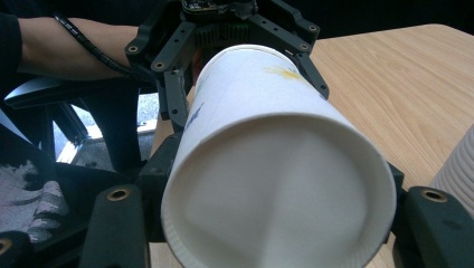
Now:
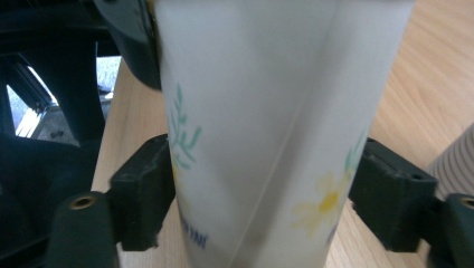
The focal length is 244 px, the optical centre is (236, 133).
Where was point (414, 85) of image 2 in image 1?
[415, 120]
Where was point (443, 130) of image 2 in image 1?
[441, 160]
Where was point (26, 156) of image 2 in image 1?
[82, 180]
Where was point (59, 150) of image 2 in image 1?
[107, 176]
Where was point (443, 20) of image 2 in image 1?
[443, 62]
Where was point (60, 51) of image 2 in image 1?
[111, 94]
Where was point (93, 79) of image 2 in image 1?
[133, 116]
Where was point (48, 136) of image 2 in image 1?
[83, 167]
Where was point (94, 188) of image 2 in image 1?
hidden
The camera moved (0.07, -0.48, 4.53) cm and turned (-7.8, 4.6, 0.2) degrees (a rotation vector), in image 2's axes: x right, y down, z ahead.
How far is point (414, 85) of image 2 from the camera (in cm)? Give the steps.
Same point in image 1: (415, 120)
Lens distortion: small
Corrected for the turn = (415, 120) rotated by (7.8, -4.6, -0.2) degrees = (389, 87)
Disparity in x = 389 - 414 = -25 px
Pixels from centre = 389 - 236 = 153 px
Depth = (focal length * move right - pixels from centre * move ahead) / disparity = (244 * 0.07 - 153 * 4.53) / (-25) = (17.08 - 693.09) / (-25) = -676.01 / (-25) = 27.0 cm
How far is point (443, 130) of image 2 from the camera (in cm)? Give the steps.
Same point in image 1: (441, 160)
Lens distortion: small
Corrected for the turn = (441, 160) rotated by (7.8, -4.6, -0.2) degrees = (409, 125)
Disparity in x = 409 - 443 = -34 px
Pixels from centre = 409 - 236 = 173 px
Depth = (focal length * move right - pixels from centre * move ahead) / disparity = (244 * 0.07 - 173 * 4.53) / (-34) = (17.08 - 783.69) / (-34) = -766.61 / (-34) = 22.5 cm
